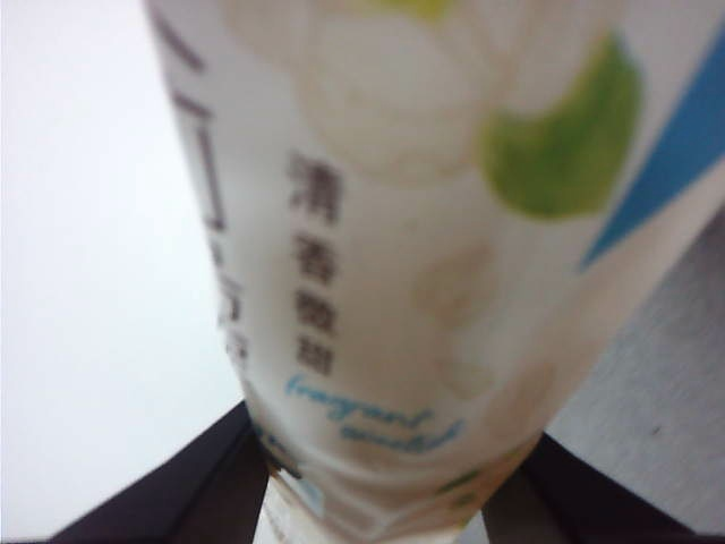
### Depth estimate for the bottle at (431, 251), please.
About 0.042 m.

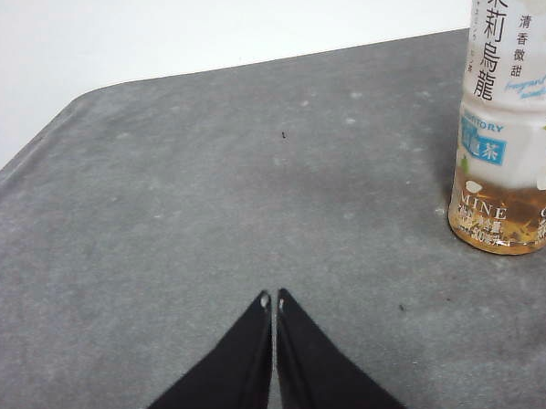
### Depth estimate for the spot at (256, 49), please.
About 0.659 m.

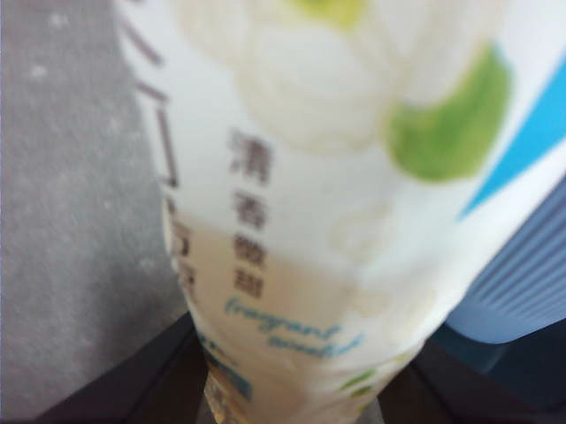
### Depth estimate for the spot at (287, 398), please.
About 0.080 m.

